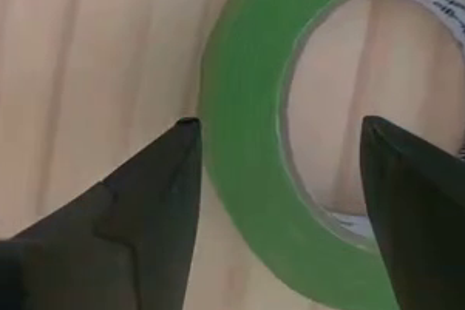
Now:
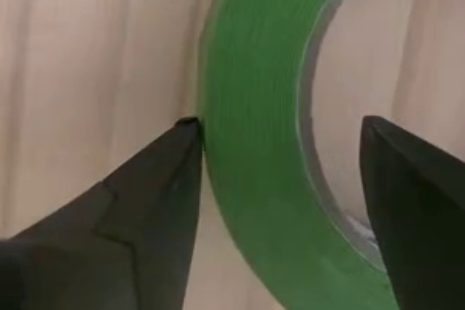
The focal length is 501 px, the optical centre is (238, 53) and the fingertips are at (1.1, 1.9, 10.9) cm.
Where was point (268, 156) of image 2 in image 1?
[256, 146]
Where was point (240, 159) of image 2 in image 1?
[231, 149]
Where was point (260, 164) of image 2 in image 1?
[250, 151]
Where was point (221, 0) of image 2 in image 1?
[222, 28]
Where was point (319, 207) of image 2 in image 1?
[294, 192]
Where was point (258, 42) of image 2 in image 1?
[250, 60]
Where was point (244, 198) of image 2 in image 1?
[238, 183]
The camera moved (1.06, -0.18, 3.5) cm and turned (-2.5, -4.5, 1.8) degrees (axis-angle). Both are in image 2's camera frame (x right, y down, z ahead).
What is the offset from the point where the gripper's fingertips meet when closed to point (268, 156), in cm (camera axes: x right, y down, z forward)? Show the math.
In image 1: (256, 146)
Lens distortion: small
With the camera's turn undone = (256, 146) rotated by (2.5, 4.5, -1.8) degrees = (298, 123)
Disparity in y = 123 - 156 = -33 px
Pixels from centre = 123 - 53 = 70 px
Depth = (focal length * move down - pixels from centre * move ahead) / disparity = (501 * (-0.18) - 70 * 3.5) / (-33) = (-90.18 - 245) / (-33) = -335.18 / (-33) = 10.2 cm
Right of the camera = (x - centre x) * depth / focal length = (268 - 238) * 10.2 / 501 = 0.6 cm
Down from the camera = (y - centre y) * depth / focal length = (156 - 53) * 10.2 / 501 = 2.1 cm
Offset = (right, down, depth) - fingertips = (0.6, 2.1, 10.2) - (1.1, 1.9, 10.9) = (-0.5, 0.2, -0.7) cm
Between the fingers? yes
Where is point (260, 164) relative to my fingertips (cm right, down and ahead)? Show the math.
In image 1: (250, 151)
Lens distortion: small
With the camera's turn undone = (250, 151) rotated by (2.5, 4.5, -1.8) degrees = (292, 128)
Disparity in y = 128 - 164 = -36 px
Pixels from centre = 128 - 53 = 75 px
Depth = (focal length * move down - pixels from centre * move ahead) / disparity = (501 * (-0.18) - 75 * 3.5) / (-36) = (-90.18 - 262.5) / (-36) = -352.68 / (-36) = 9.8 cm
Right of the camera = (x - centre x) * depth / focal length = (260 - 238) * 9.8 / 501 = 0.4 cm
Down from the camera = (y - centre y) * depth / focal length = (164 - 53) * 9.8 / 501 = 2.2 cm
Offset = (right, down, depth) - fingertips = (0.4, 2.2, 9.8) - (1.1, 1.9, 10.9) = (-0.7, 0.3, -1.1) cm
Between the fingers? yes
